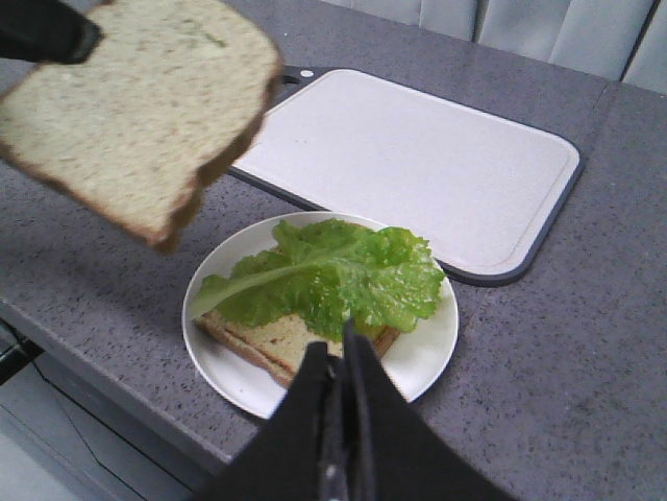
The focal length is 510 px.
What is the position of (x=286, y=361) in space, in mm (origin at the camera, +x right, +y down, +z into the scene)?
(-27, 75, 312)

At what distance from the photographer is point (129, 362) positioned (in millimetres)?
334

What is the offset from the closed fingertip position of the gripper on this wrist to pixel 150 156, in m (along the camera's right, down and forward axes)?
(-0.087, -0.070, 0.123)

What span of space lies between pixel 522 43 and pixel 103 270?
0.601m

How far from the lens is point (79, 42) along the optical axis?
26.5cm

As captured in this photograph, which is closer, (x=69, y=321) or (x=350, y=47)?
(x=69, y=321)

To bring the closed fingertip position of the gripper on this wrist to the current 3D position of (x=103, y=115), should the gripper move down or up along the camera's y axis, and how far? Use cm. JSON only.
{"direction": "up", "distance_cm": 9.1}

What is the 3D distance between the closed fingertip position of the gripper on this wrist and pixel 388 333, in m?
0.221

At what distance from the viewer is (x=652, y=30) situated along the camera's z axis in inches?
23.72

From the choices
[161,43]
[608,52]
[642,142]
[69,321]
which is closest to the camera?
[161,43]

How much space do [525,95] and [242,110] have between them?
46.5 cm

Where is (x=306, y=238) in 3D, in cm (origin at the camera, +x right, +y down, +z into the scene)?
(-1.7, 0.0, 37.6)

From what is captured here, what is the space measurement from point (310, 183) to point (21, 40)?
0.834 ft

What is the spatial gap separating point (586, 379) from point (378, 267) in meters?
0.152

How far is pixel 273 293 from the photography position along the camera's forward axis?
0.335 meters

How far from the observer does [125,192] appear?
23.3 cm

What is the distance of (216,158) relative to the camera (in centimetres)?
24.6

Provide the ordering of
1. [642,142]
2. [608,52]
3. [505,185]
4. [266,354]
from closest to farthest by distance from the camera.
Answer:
[266,354], [505,185], [642,142], [608,52]

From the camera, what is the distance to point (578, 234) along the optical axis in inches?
17.32

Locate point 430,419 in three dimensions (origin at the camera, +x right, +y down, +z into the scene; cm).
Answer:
(6.1, 10.9, 31.2)

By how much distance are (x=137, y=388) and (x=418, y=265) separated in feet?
0.643

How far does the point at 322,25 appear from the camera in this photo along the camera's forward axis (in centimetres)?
74.9

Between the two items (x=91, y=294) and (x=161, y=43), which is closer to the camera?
(x=161, y=43)

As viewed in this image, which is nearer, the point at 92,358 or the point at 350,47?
the point at 92,358

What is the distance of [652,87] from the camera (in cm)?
63.9

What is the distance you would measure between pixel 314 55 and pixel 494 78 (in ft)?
0.761

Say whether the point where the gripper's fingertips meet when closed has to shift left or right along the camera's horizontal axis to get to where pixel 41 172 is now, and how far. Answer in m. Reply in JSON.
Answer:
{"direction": "left", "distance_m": 0.138}
